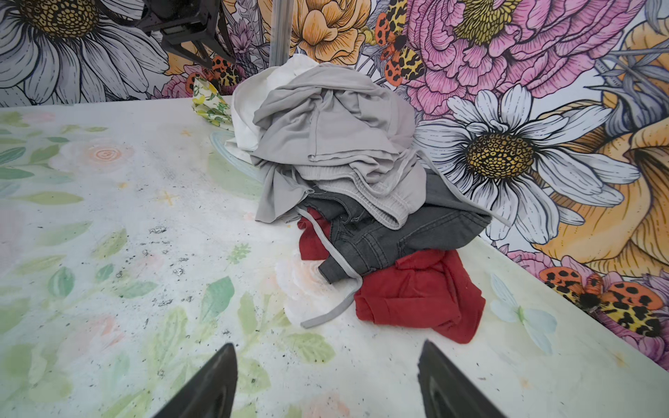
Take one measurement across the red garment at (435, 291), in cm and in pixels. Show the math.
True span ≈ 15.0 cm
Edges: (366, 276), (485, 303)
Span in pixels = √((485 - 366)² + (303 - 276)²) = 122 px
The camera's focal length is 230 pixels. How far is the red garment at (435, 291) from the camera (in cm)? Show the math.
Depth = focal length × true span / span in pixels = 230 × 15.0 / 122 = 28.3 cm
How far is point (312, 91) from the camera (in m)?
0.41
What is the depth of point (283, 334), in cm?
25.2
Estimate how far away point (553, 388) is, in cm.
28.6
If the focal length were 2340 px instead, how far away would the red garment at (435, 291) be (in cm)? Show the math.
Depth = focal length × true span / span in pixels = 2340 × 15.0 / 122 = 287.7 cm
